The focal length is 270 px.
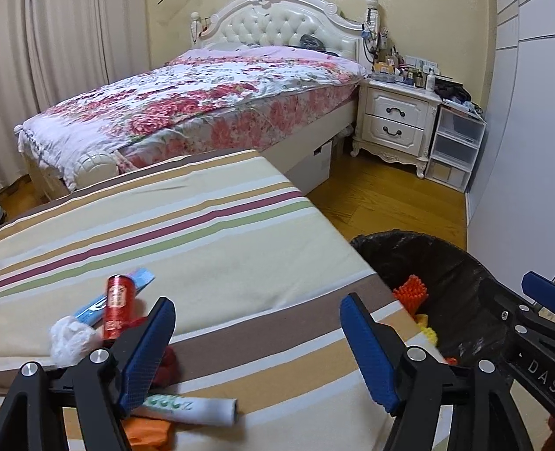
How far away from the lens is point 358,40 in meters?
1.58

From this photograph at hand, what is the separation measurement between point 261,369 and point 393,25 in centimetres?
220.1

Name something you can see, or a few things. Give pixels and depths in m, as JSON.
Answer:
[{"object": "striped cloth", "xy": [209, 244], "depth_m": 0.228}]

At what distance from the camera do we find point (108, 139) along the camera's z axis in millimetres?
468

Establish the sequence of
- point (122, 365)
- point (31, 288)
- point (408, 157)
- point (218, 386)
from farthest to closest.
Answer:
point (408, 157) > point (31, 288) > point (218, 386) > point (122, 365)

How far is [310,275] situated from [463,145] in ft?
5.68

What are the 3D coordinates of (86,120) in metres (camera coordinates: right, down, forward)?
(-0.553, -0.315, 0.597)

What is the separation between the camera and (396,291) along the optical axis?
1.142ft

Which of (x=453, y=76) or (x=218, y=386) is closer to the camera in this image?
(x=218, y=386)

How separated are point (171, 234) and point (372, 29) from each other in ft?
6.67

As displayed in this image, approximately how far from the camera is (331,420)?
12.1 cm

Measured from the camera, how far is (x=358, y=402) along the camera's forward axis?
12.8 centimetres

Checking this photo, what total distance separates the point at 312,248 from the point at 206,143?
1.803ft

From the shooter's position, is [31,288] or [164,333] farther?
[31,288]

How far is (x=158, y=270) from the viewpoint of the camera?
206 mm

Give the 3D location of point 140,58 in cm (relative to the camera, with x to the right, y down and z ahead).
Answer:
(-150.4, -192.0, 232.7)

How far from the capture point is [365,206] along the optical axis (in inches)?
53.44

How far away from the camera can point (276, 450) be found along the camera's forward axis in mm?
108
